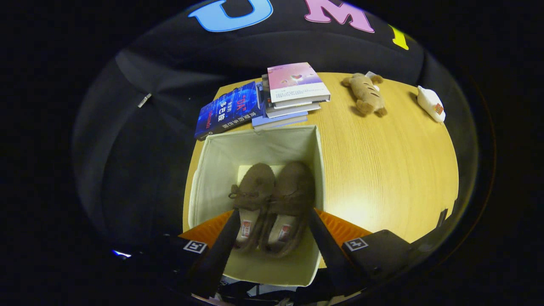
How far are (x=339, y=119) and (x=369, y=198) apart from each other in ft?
0.908

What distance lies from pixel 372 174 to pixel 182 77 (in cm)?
98.5

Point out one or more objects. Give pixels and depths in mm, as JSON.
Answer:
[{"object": "blue book", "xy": [227, 111], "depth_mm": 424}, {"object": "open cream fabric storage box", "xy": [213, 170], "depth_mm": 254}, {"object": "plush toy", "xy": [366, 97], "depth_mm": 330}]

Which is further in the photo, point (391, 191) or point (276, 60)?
point (276, 60)

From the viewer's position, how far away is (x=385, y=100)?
36.7cm

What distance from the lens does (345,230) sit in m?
0.091

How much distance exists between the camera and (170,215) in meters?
0.581

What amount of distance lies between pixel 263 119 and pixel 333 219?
14.04 inches

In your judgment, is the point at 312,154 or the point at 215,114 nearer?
the point at 312,154

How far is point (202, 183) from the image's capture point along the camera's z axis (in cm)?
22.0

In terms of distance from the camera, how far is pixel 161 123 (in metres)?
0.598

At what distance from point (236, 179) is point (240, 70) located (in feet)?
2.060

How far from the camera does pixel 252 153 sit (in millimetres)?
298

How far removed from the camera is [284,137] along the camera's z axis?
9.11 inches

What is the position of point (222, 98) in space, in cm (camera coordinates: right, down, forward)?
(-21.0, -27.0, 47.1)

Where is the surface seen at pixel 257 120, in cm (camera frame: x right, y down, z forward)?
(-5.4, -13.2, 40.0)

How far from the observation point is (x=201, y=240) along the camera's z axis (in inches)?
3.02

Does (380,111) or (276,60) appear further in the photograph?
(276,60)
